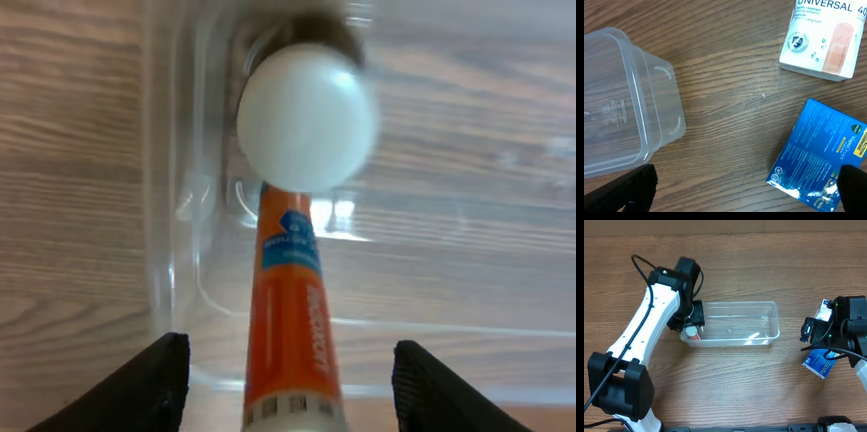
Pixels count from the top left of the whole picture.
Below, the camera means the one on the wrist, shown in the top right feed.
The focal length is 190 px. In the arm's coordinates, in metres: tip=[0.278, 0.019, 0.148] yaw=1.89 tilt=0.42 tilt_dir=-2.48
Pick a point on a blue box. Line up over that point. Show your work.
Blue box: at (823, 156)
Where the gripper would land: (762, 128)
Offset right in the picture ≈ 0.069 m
Offset up in the picture ≈ -0.025 m
Picture right, in the arm's axes = (cos(yaw), sin(yaw)) = (cos(1.89), sin(1.89)) = (-0.314, 0.949)
Picture up, in the arm's axes = (-sin(yaw), cos(yaw)) = (-0.949, -0.314)
Move = offset right * picture right + offset up * picture up = 0.069 * (-0.314, 0.949) + (-0.025) * (-0.949, -0.314) = (0.002, 0.073) m
New position = tip + move = (0.278, 0.019) + (0.002, 0.073) = (0.280, 0.092) m
Length of the move = sqrt(0.002^2 + 0.073^2) = 0.073 m
Lined up to begin with (within 0.02 m)? 0.073 >= 0.02, so no
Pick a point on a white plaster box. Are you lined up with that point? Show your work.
White plaster box: at (826, 32)
Where the gripper would land: (762, 128)
Offset right in the picture ≈ 0.067 m
Offset up in the picture ≈ 0.107 m
Picture right, in the arm's axes = (cos(yaw), sin(yaw)) = (cos(1.89), sin(1.89)) = (-0.314, 0.949)
Picture up, in the arm's axes = (-sin(yaw), cos(yaw)) = (-0.949, -0.314)
Move = offset right * picture right + offset up * picture up = 0.067 * (-0.314, 0.949) + 0.107 * (-0.949, -0.314) = (-0.123, 0.030) m
New position = tip + move = (0.278, 0.019) + (-0.123, 0.030) = (0.155, 0.049) m
Length of the move = sqrt((-0.123)^2 + 0.030^2) = 0.127 m
Lined up (within 0.02 m)? 0.127 >= 0.02, so no
